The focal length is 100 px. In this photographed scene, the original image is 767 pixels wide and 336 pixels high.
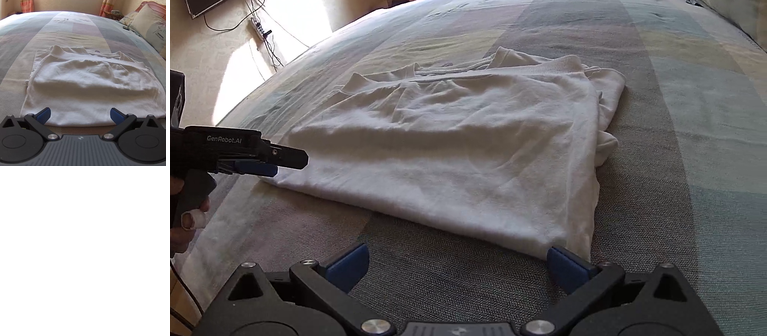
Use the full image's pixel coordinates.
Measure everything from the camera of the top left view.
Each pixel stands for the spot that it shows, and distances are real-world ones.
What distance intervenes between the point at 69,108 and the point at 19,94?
0.393ft

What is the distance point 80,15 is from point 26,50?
3.047 feet

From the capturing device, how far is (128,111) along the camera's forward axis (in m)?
0.201

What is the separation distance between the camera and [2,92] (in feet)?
0.549

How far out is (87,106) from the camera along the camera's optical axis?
0.196 metres

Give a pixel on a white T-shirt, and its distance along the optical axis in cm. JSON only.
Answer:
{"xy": [89, 81], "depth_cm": 22.2}

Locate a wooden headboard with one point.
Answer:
[164, 7]

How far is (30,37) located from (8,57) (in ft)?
0.531

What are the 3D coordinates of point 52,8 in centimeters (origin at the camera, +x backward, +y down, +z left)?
(-163.1, -176.1, 68.4)

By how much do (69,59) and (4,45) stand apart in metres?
0.326

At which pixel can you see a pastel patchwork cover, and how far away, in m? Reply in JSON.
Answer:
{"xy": [17, 50], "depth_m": 0.275}

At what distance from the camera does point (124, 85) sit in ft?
0.768

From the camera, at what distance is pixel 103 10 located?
1.499 metres

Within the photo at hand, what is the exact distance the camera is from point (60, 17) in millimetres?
658

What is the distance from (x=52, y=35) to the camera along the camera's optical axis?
0.387 metres

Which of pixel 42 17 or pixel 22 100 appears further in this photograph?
pixel 42 17

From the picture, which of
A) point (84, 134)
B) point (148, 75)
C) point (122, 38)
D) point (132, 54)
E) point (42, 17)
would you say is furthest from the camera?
point (42, 17)

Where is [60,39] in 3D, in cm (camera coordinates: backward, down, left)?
(-36.8, -18.5, 9.4)

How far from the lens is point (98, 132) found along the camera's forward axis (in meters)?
0.162

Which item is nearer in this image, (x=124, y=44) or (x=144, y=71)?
(x=144, y=71)

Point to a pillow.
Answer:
(158, 33)
